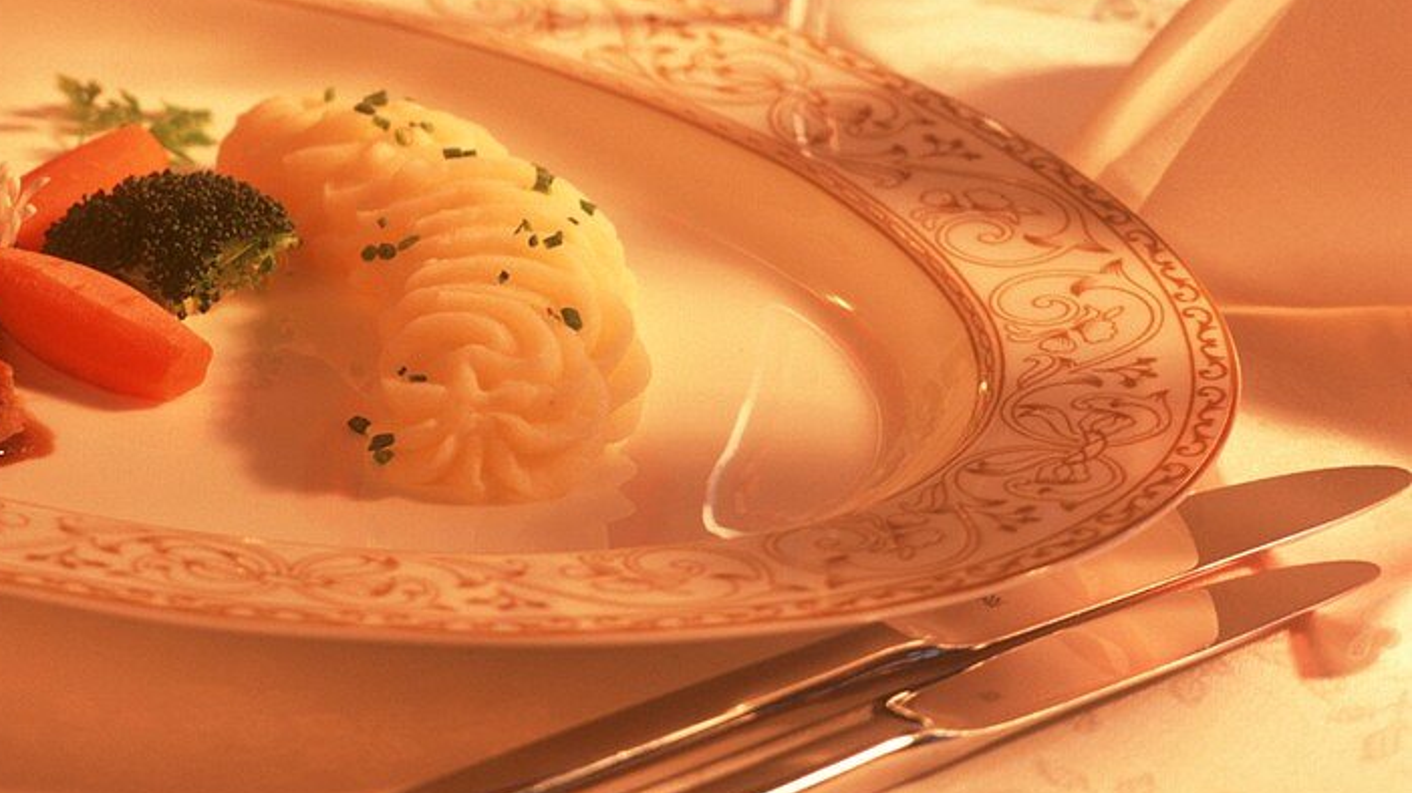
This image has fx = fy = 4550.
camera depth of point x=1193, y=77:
0.81 m
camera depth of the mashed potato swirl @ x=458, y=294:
0.71 m
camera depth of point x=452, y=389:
0.70 m
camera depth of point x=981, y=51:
0.89 m
